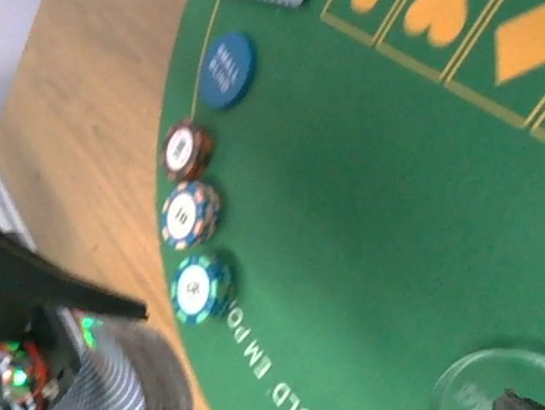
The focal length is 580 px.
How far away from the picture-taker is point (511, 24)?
0.25m

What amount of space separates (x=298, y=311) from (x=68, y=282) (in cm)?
14.7

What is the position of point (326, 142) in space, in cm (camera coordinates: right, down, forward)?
(2.7, -3.2, 30.3)

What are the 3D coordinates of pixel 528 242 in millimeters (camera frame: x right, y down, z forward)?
(97, 15, 227)

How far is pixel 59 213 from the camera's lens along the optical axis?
50.2cm

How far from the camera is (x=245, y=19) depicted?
1.196 feet

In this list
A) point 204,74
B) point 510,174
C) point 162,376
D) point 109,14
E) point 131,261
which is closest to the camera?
point 162,376

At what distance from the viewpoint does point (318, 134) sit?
0.31 metres

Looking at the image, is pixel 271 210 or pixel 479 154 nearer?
pixel 479 154

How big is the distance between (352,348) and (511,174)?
104 millimetres

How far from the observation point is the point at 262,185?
0.33 metres

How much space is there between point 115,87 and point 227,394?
0.27 meters

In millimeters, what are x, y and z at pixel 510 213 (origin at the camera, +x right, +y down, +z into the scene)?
(93, 3, 234)

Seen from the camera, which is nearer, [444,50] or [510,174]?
[510,174]

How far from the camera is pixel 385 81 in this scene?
28.5 centimetres

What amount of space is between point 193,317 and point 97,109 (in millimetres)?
237

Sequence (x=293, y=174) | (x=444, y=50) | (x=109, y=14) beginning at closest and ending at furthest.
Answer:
1. (x=444, y=50)
2. (x=293, y=174)
3. (x=109, y=14)

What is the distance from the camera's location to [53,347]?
0.45m

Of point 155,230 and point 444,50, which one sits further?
point 155,230

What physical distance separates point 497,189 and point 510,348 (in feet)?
0.20

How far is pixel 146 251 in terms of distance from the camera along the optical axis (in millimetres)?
401

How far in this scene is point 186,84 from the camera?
396 millimetres

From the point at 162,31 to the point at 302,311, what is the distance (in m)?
0.25
